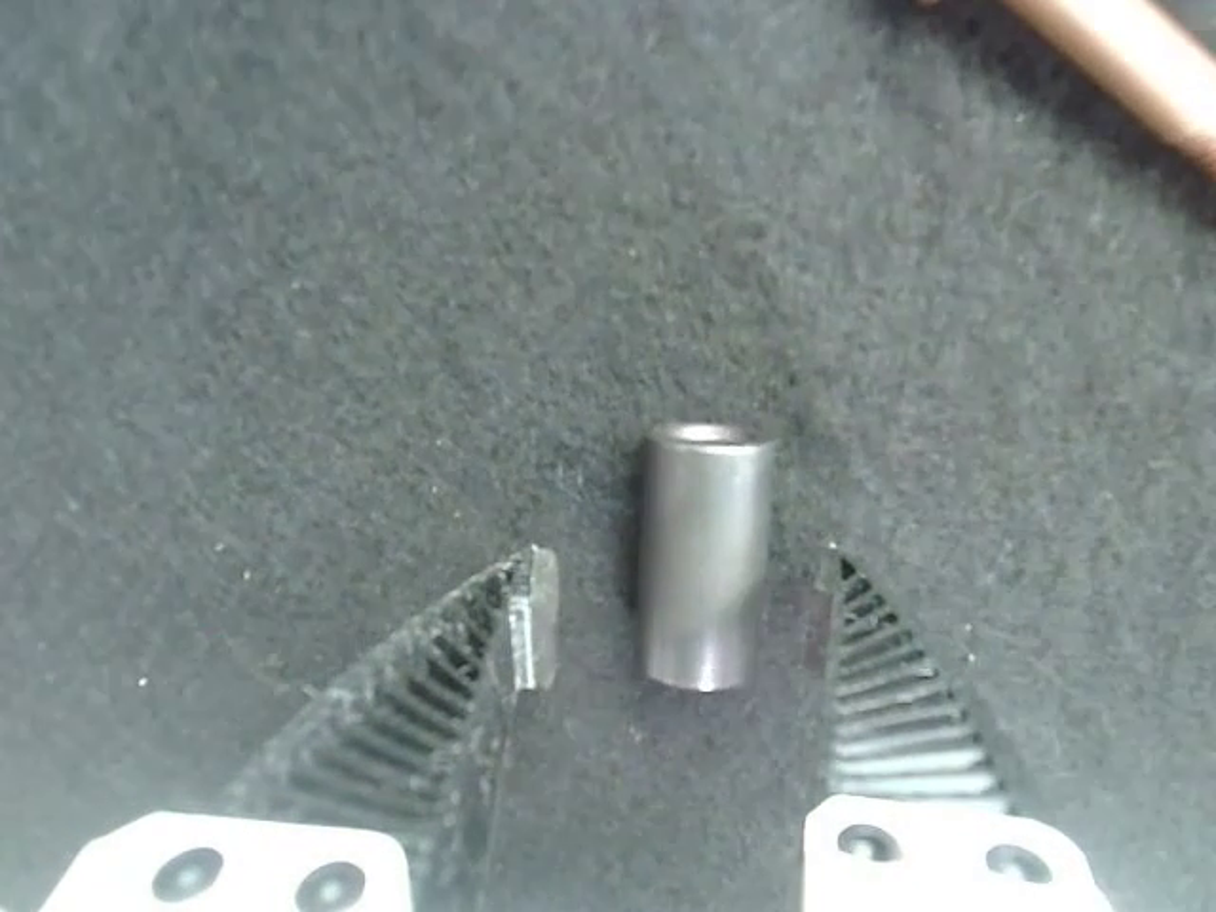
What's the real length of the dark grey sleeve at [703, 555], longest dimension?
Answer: 4.1 cm
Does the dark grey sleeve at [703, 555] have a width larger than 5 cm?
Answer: no
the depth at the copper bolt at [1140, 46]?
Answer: 11.9 cm
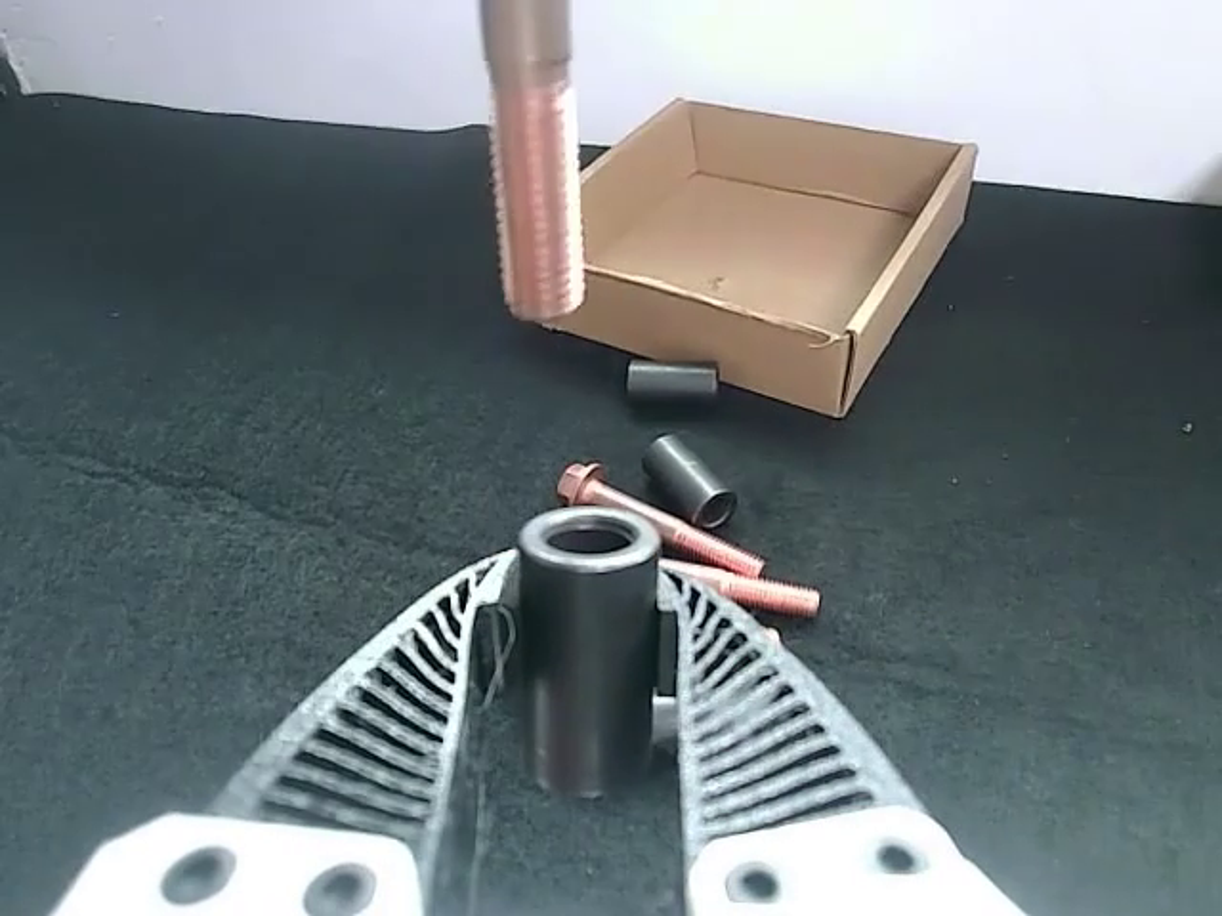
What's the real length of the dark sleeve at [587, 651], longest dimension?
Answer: 4.3 cm
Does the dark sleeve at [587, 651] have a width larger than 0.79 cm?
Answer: yes
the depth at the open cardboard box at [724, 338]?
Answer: 33.9 cm
